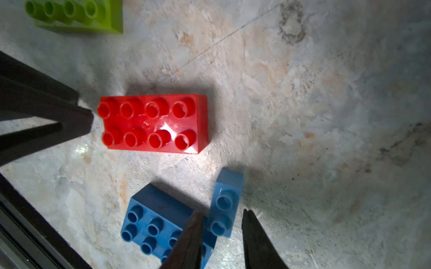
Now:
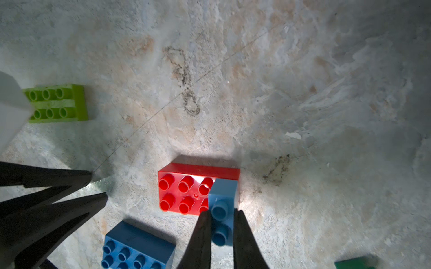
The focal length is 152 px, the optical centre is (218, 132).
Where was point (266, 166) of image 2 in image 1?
[391, 134]
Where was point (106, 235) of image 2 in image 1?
[132, 198]
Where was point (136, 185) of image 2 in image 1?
hidden
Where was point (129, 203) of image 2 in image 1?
[164, 161]
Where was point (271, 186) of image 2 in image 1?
[386, 166]
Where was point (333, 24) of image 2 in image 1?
out of view
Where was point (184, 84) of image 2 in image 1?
out of view
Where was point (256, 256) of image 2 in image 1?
on the gripper
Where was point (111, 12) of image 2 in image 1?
out of view
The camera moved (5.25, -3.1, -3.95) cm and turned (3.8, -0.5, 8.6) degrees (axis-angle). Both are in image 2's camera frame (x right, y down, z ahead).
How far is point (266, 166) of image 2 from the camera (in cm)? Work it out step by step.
Match in image 1: (391, 134)
Lens distortion: small
With the camera's turn undone = (391, 134) rotated by (-3.8, 0.5, -8.6) degrees = (393, 118)
Parallax in x = 393 - 266 = 127 px
Pixels from centre = 393 - 218 = 175 px
Depth = (focal length * move right - pixels from centre * move ahead) / parallax = (152 * 5.25 - 175 * (-3.95)) / 127 = (798 - (-691.25)) / 127 = 1489.25 / 127 = 11.7 cm
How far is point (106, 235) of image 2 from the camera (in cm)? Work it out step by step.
Match in image 1: (132, 198)
Lens distortion: small, but non-square pixels can throw off triangulation
Depth by eye: about 13.8 cm
